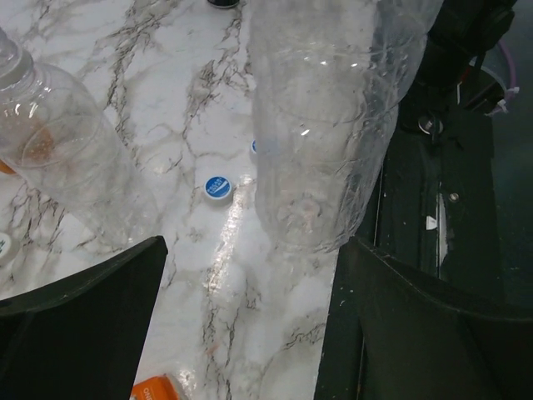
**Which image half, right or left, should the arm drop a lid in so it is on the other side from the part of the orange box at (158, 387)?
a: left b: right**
b

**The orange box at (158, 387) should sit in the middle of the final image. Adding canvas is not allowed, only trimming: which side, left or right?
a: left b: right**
b

